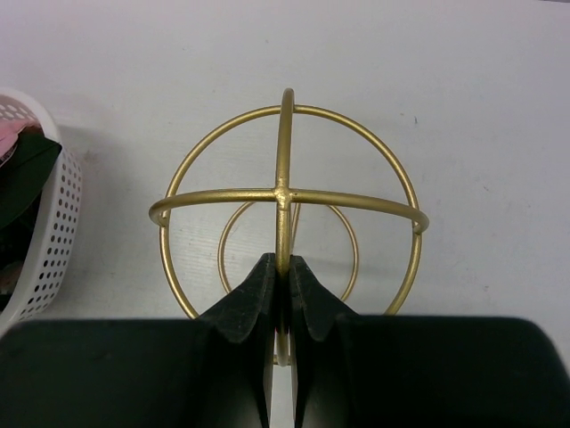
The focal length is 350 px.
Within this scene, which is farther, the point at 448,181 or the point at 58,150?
the point at 448,181

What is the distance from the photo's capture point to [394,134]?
0.387m

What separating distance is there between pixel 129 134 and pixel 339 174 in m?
0.242

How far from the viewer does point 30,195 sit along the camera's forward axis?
0.246 m

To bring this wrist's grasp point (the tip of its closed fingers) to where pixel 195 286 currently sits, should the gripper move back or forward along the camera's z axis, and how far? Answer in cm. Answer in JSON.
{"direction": "forward", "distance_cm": 21.3}

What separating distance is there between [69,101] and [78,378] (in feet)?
1.528

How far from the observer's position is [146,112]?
401mm

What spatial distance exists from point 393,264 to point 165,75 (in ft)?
1.097

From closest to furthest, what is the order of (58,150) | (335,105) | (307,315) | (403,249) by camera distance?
1. (307,315)
2. (58,150)
3. (403,249)
4. (335,105)

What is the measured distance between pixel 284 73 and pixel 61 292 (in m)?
0.342

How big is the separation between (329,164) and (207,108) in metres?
0.153

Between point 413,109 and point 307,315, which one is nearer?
point 307,315

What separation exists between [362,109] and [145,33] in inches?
10.86

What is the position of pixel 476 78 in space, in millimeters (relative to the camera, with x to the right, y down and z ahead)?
(221, -153, 396)

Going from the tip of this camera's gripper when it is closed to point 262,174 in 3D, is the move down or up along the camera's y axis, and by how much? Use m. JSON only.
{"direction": "up", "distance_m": 0.061}

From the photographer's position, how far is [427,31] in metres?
0.409

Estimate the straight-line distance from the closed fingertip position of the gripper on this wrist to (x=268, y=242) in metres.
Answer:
0.221

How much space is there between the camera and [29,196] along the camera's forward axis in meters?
0.245

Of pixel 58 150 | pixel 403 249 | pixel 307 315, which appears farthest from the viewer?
pixel 403 249

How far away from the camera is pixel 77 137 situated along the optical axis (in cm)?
39.8

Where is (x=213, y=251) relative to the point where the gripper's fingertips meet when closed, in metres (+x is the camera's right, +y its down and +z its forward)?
(-0.071, 0.021, 0.220)

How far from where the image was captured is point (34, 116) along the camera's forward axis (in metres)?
0.312

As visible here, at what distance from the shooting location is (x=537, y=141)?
38.0 cm

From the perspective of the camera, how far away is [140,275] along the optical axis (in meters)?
0.367

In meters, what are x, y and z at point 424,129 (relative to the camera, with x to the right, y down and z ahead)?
(0.156, -0.092, 0.387)

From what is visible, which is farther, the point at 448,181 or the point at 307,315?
the point at 448,181

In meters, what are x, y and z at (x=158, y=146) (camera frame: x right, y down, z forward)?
(-0.140, -0.074, 0.393)
